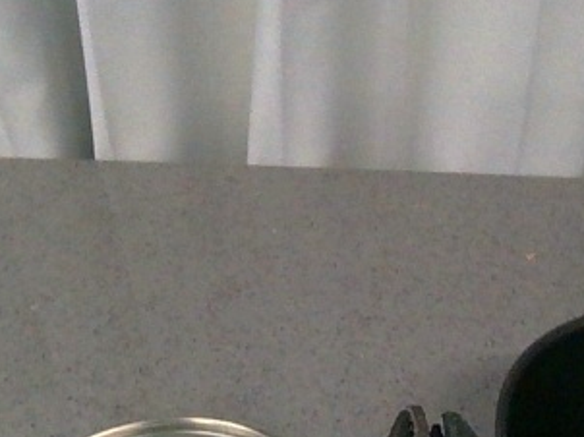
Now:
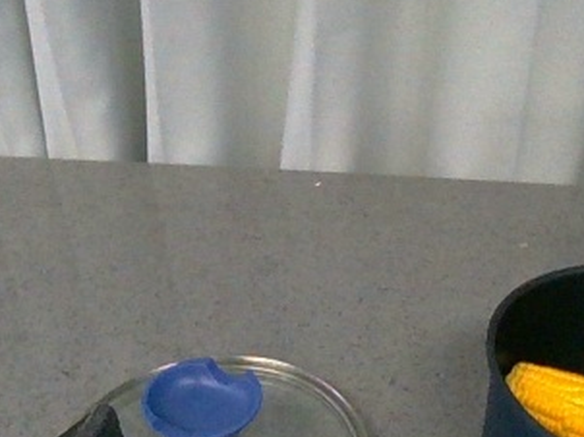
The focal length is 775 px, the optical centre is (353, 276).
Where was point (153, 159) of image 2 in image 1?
[100, 155]
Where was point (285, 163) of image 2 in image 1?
[252, 154]
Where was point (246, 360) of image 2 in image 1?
[198, 423]
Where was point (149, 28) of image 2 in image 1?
[84, 5]
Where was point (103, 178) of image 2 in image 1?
[41, 181]
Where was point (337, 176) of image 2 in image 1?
[312, 173]
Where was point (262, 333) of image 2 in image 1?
[219, 382]
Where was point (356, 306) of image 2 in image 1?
[334, 342]
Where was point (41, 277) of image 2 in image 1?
out of view
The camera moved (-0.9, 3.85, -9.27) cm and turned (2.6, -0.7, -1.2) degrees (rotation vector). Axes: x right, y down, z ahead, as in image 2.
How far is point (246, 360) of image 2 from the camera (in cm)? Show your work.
Match in image 1: (198, 423)
Lens distortion: small
Corrected for the turn = (198, 423) rotated by (-2.6, 0.7, 1.2) degrees = (203, 456)
Disparity in y = 456 - 360 = 96 px
Pixels from centre = 456 - 276 = 180 px
Depth = (focal length * move down - pixels from centre * move ahead) / disparity = (775 * 3.85 - 180 * (-9.27)) / 96 = (2983.75 - (-1668.6)) / 96 = 4652.35 / 96 = 48.5 cm
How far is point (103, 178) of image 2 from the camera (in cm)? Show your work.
Match in image 1: (41, 181)
Lens distortion: small
Corrected for the turn = (41, 181) rotated by (-2.6, 0.7, 1.2) degrees = (55, 211)
Disparity in x = 55 - 103 = -48 px
Pixels from centre = 55 - 353 = -298 px
Depth = (focal length * move right - pixels from centre * move ahead) / disparity = (775 * (-0.9) - (-298) * (-9.27)) / (-48) = (-697.5 - 2762.46) / (-48) = -3459.96 / (-48) = 72.1 cm
